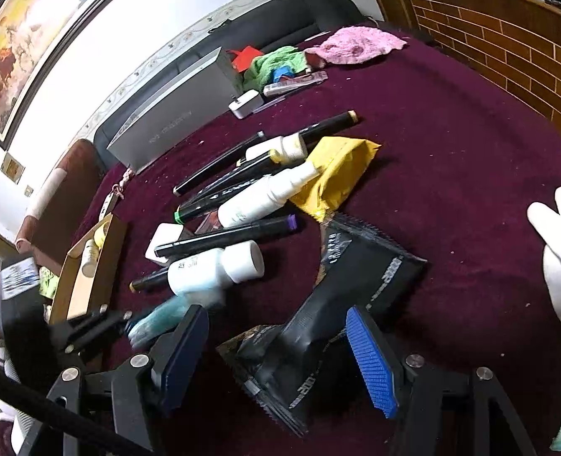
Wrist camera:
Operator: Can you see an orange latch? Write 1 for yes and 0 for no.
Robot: 0
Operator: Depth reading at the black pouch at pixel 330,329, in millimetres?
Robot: 124
